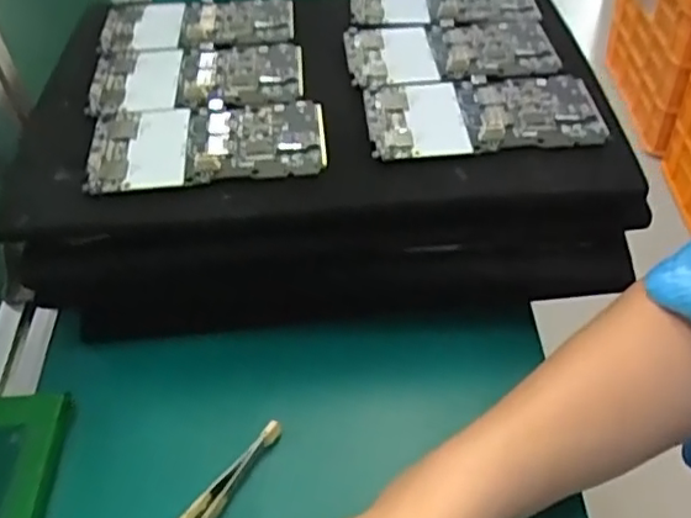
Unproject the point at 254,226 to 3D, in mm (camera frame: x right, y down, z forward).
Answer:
(-47, -17, 370)

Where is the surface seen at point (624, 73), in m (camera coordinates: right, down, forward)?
(0.807, -0.536, 2.036)

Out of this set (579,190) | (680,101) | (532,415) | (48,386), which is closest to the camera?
(532,415)

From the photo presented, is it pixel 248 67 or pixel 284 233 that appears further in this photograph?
pixel 248 67

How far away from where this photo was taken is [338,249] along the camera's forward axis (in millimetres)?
383

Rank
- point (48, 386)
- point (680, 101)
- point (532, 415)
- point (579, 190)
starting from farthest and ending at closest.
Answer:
point (680, 101) → point (48, 386) → point (579, 190) → point (532, 415)

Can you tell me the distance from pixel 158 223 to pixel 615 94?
1995mm

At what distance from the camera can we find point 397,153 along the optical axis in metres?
0.382

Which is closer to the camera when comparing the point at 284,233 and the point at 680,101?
the point at 284,233

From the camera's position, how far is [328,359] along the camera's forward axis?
0.441m

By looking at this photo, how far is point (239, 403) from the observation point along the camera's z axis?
0.448 metres

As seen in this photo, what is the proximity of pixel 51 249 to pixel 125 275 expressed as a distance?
40mm

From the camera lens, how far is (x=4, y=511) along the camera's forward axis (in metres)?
0.359

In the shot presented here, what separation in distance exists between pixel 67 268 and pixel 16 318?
0.323 ft

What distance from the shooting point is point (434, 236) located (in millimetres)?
383

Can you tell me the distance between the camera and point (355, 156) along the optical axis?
38.9 cm

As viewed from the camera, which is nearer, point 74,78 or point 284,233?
point 284,233

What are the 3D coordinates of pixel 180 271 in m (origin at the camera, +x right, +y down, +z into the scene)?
(-0.090, 0.007, 0.390)

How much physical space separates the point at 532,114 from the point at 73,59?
278 millimetres

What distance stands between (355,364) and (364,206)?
0.122 m

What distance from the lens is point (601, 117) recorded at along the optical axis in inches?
15.55

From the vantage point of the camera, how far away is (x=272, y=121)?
40.4 centimetres

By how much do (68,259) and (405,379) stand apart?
0.211 meters
